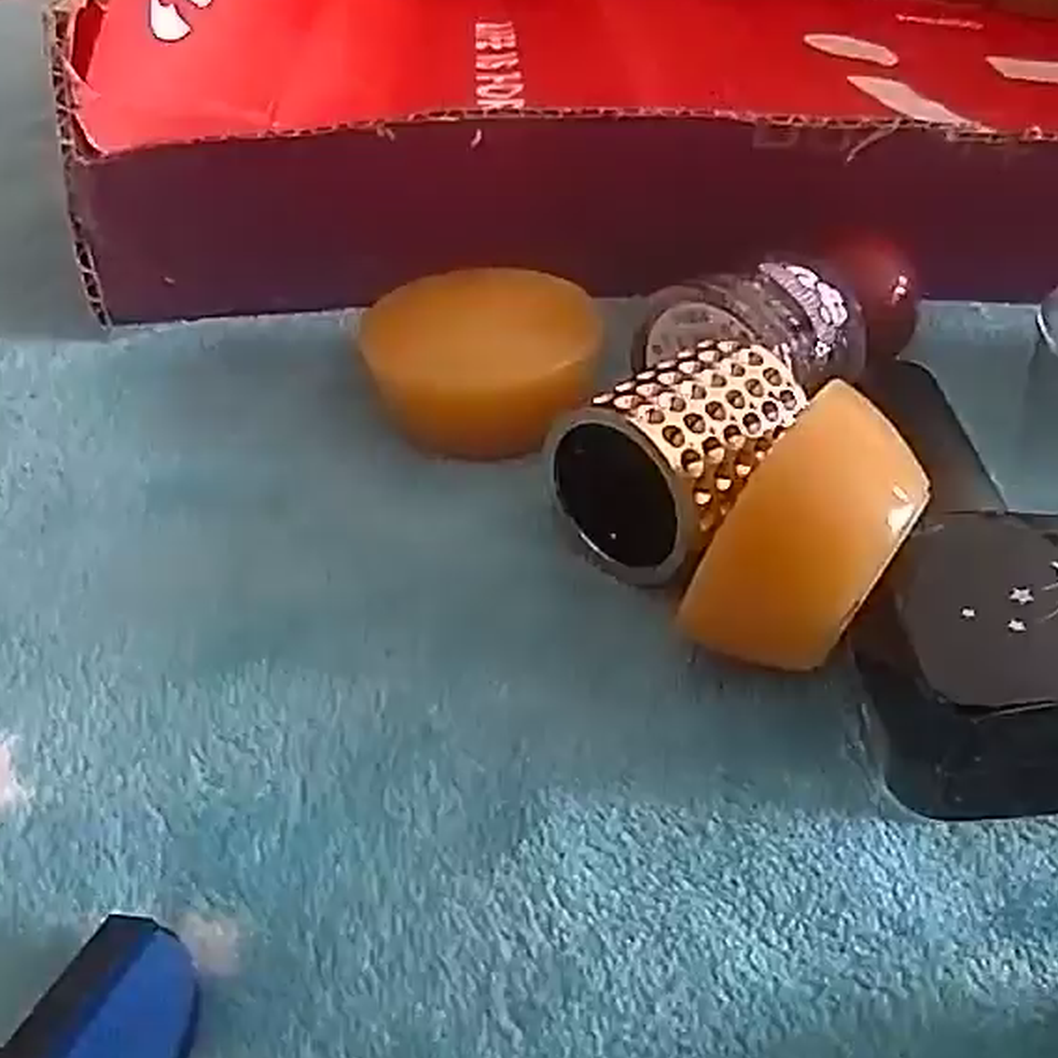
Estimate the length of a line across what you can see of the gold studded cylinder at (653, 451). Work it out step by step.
Real size: about 3.5 cm
Edge pixels: (586, 548), (731, 342)
Size in pixels = sqrt((731 - 586)^2 + (548 - 342)^2) = 252 px
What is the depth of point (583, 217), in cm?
19.2
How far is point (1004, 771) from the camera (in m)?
0.124
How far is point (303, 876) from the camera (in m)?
0.116
